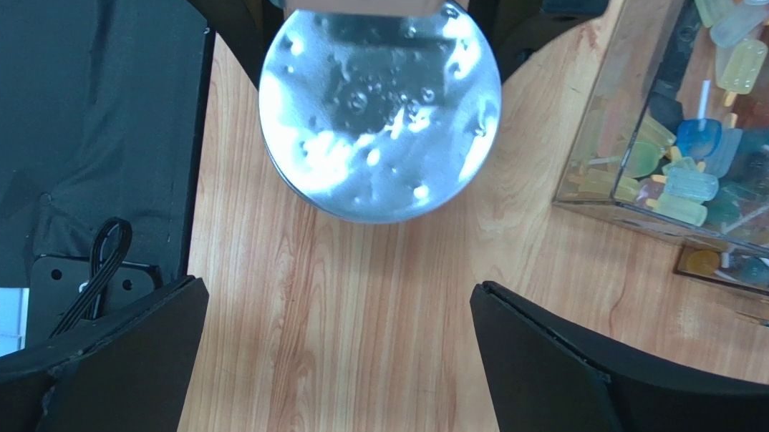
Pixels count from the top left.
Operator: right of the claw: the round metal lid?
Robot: yes
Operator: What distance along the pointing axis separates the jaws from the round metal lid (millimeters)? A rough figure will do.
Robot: 61 mm
